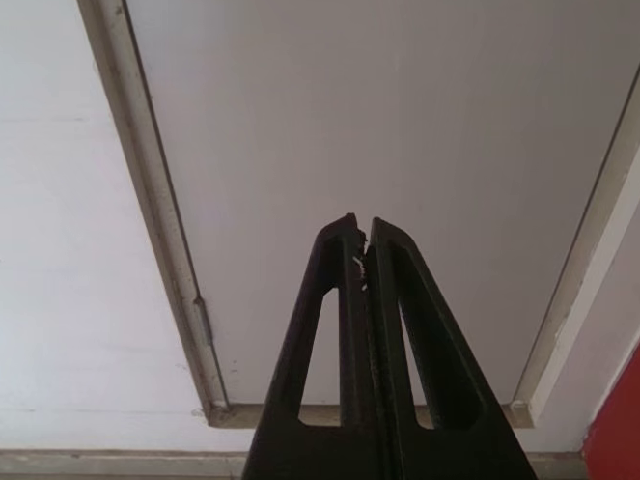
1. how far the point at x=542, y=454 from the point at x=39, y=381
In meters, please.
approximately 0.887 meters
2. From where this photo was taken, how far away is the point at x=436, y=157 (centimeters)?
approximately 71.6 centimeters
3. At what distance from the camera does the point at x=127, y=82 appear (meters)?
approximately 0.654 meters
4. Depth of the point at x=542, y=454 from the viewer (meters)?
approximately 1.138 meters
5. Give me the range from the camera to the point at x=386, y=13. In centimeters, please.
approximately 60.1 centimeters
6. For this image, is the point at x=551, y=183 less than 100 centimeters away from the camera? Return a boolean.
true
